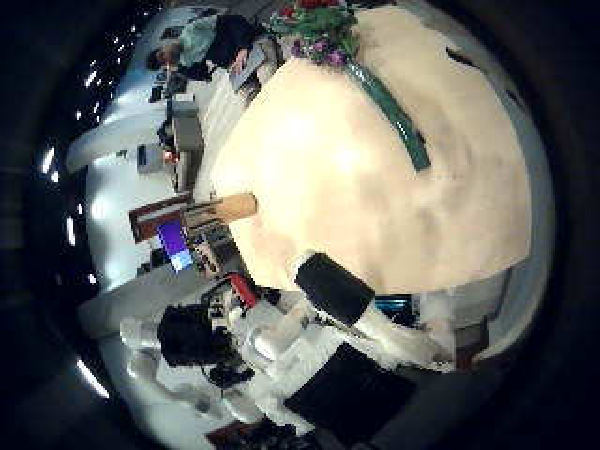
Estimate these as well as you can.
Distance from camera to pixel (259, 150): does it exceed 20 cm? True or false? true
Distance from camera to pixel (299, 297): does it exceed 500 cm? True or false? false
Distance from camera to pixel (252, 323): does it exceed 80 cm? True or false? true
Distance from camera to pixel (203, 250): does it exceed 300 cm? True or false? false
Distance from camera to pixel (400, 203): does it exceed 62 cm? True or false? false
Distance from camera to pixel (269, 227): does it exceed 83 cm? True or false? false
